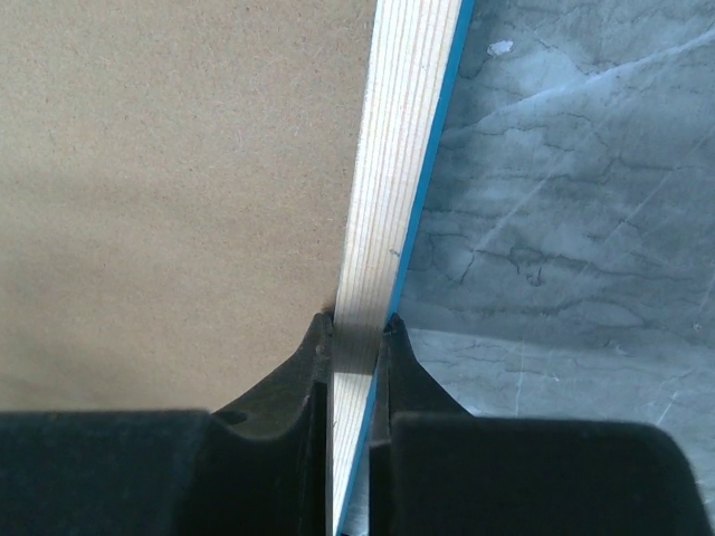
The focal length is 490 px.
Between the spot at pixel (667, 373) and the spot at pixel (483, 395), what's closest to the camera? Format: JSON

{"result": "spot at pixel (667, 373)"}

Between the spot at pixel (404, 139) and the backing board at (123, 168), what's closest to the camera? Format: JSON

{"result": "spot at pixel (404, 139)"}

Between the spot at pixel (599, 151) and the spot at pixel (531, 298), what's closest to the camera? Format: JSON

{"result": "spot at pixel (599, 151)"}

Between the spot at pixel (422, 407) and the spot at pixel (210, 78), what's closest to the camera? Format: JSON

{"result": "spot at pixel (422, 407)"}

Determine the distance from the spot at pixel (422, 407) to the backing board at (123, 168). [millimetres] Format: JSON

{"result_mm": 127}

